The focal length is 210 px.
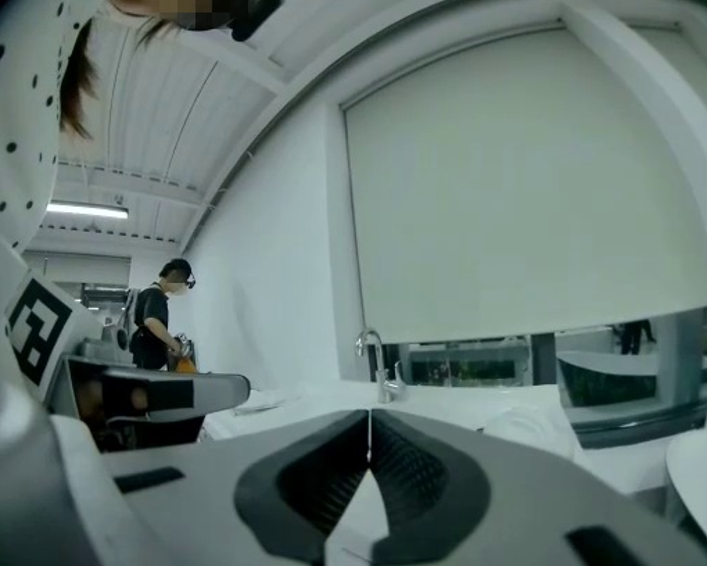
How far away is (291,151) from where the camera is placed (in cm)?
128.7

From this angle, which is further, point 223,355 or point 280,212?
point 223,355

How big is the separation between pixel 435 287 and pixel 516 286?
29.9 cm

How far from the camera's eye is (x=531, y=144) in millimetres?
567

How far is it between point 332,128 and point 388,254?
2.918 ft

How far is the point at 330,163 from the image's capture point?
1066mm

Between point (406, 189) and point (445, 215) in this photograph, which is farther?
point (406, 189)

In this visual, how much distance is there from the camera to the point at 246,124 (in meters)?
1.583

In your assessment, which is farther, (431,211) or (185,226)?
(185,226)

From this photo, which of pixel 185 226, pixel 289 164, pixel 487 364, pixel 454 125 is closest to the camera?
pixel 454 125

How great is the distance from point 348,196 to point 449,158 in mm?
559

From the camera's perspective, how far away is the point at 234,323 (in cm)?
161.5

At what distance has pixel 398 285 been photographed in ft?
2.940

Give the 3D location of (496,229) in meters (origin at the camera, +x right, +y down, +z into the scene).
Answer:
(0.515, -0.204, 0.652)

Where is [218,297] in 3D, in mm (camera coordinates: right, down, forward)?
(-1381, 127, 1952)

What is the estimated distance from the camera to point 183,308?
11.802 ft

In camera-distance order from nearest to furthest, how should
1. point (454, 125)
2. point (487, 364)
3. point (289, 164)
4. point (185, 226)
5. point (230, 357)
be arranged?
point (454, 125), point (487, 364), point (289, 164), point (230, 357), point (185, 226)

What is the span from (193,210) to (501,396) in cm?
392.8

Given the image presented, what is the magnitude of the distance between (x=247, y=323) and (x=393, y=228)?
3.996 ft

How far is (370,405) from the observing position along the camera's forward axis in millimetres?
626

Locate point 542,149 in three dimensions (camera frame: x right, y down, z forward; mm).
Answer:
(692, -528, 540)

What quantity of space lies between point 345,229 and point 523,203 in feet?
2.587

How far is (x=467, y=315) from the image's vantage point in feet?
2.282
